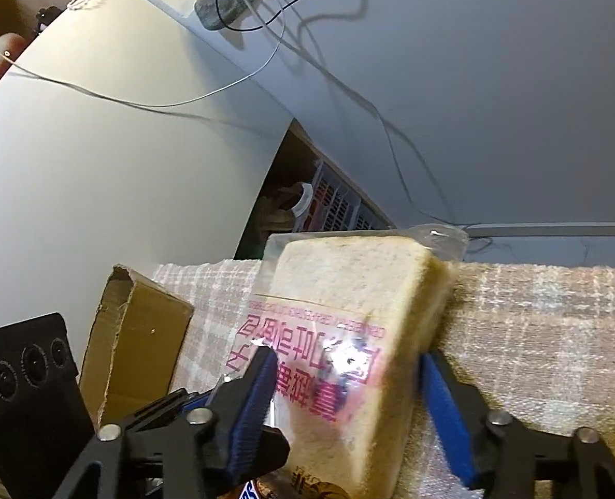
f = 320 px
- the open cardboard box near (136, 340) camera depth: 237 millimetres
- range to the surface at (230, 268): 257 millimetres
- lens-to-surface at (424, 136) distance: 557 millimetres
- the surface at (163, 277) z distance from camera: 375 millimetres
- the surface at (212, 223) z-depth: 518 millimetres
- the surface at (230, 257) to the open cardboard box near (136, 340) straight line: 310 millimetres
